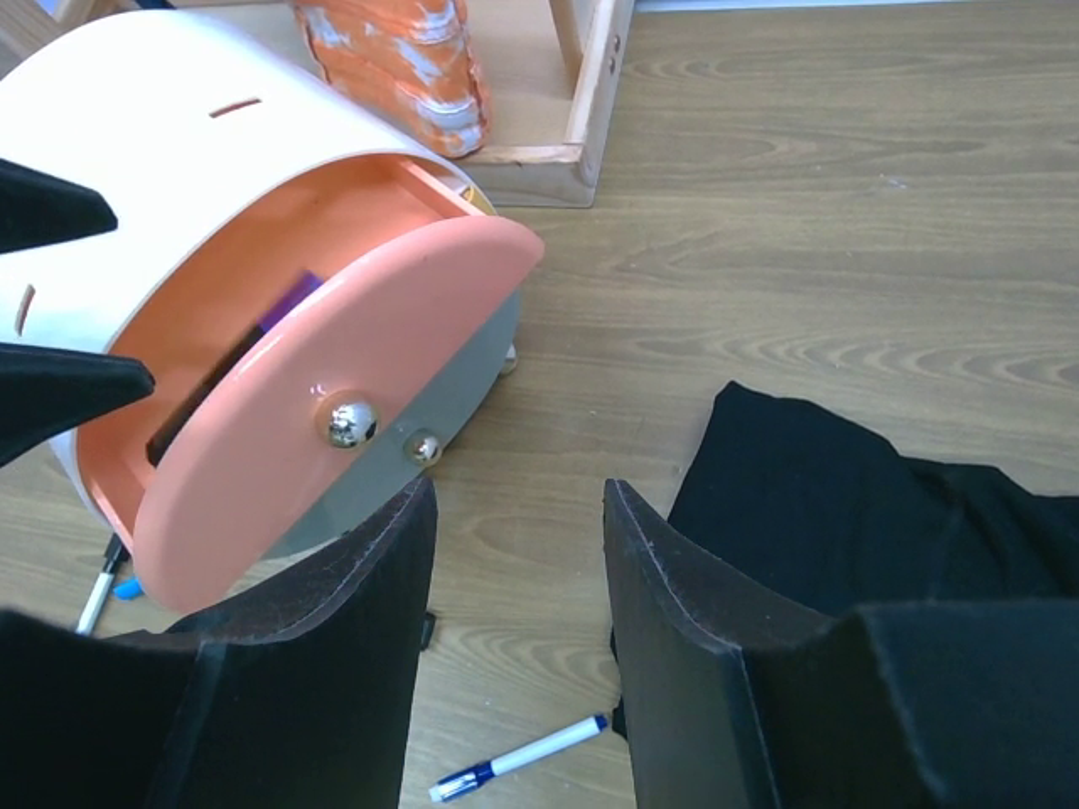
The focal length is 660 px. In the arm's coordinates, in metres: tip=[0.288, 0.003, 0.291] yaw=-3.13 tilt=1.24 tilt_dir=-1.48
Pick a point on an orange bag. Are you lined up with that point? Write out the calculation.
Orange bag: pixel (397, 68)
Going straight down, the gripper lands at: (635, 597)
Offset right in the picture ≈ -0.122 m
Offset up in the picture ≈ 0.321 m
Picture right, in the arm's axes = (cos(yaw), sin(yaw)) = (cos(-3.13), sin(-3.13)) = (-1.000, -0.012)
Picture up, in the arm's axes = (-sin(yaw), cos(yaw)) = (0.012, -1.000)
Move = offset right · picture right + offset up · picture up = -0.122 · (-1.000, -0.012) + 0.321 · (0.012, -1.000) = (0.126, -0.320) m
New position = tip + move = (0.288, 0.003) + (0.126, -0.320) = (0.414, -0.317) m
Length of the move = √(0.126² + (-0.320)²) = 0.344 m
Lined up (within 0.02 m)? 0.344 ≥ 0.02, so no
